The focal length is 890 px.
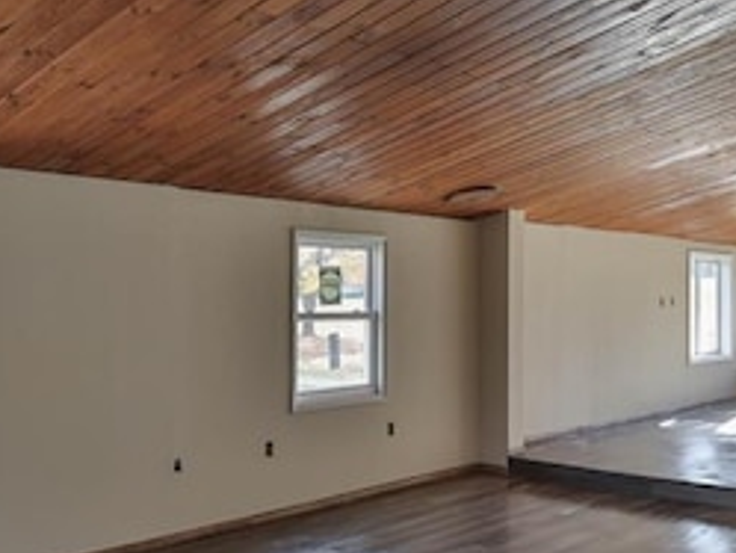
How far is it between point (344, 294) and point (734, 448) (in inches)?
153

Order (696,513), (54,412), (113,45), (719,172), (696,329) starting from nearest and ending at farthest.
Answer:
1. (113,45)
2. (54,412)
3. (696,513)
4. (719,172)
5. (696,329)

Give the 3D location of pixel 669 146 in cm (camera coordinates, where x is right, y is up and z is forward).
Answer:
(208, 90, 614)

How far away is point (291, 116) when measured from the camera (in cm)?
442

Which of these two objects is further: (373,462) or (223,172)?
(373,462)

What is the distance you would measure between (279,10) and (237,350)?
2946 mm

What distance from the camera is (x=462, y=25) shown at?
143 inches

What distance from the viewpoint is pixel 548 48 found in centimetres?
402

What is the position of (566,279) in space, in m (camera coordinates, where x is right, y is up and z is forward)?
(1.90, -0.03, 8.57)

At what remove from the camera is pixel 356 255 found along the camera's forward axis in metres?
6.74

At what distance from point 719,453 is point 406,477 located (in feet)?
9.07

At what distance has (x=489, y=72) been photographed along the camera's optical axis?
4198 mm

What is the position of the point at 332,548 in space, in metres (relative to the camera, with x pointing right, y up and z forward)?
(-0.21, -1.61, 5.28)

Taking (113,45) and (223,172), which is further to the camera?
(223,172)

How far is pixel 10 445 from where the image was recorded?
15.1 feet

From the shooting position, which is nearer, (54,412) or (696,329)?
(54,412)

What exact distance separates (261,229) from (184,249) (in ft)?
2.15

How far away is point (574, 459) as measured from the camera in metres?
7.31

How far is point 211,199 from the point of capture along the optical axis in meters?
5.59

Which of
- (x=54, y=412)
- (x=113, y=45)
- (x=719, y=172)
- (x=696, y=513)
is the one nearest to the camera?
(x=113, y=45)

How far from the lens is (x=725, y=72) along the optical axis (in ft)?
15.5

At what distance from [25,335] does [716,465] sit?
5.29 m

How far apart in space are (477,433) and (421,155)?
3.09 m
